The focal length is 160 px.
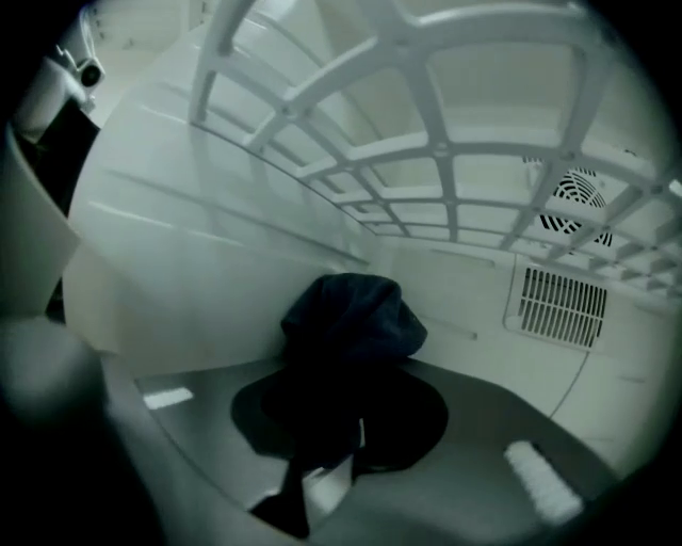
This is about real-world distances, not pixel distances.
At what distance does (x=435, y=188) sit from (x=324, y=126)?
5.2 centimetres

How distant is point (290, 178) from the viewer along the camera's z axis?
0.247ft

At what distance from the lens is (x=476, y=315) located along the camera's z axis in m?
0.106

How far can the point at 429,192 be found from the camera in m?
0.064

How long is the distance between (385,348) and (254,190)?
0.106 metres

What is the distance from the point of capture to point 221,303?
0.198 ft

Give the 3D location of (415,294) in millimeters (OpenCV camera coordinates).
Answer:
(63, 23, 139)

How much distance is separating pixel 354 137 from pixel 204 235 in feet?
0.388

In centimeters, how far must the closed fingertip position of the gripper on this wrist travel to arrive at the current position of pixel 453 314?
9.8

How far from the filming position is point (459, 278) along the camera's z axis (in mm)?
119

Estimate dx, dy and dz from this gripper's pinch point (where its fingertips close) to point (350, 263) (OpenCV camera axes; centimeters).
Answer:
(1.0, -5.8, 2.3)

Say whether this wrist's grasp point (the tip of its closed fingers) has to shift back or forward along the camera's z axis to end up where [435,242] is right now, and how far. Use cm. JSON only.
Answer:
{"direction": "forward", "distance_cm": 2.9}

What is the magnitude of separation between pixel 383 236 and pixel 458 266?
77mm

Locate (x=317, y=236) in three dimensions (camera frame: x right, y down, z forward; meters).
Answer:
(-0.018, -0.021, 0.097)

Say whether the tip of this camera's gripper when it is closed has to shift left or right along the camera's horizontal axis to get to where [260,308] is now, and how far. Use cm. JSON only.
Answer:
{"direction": "left", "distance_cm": 3.7}

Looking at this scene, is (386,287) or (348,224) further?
(348,224)

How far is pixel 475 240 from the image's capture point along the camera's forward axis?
3.75 inches

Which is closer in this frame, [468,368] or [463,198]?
[463,198]

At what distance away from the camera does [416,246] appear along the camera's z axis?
14.6cm

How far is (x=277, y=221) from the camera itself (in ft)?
0.247

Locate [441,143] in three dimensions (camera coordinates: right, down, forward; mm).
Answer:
(27, -35, 34)

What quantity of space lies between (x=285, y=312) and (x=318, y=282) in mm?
29

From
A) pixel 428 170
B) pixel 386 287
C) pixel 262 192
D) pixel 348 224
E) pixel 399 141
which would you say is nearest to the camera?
pixel 399 141

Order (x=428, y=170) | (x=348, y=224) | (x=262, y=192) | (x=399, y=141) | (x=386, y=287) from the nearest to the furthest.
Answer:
(x=399, y=141), (x=262, y=192), (x=386, y=287), (x=348, y=224), (x=428, y=170)

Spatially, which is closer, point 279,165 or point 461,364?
point 279,165

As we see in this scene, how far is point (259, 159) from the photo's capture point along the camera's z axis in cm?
6.1

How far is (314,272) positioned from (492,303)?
0.456 ft
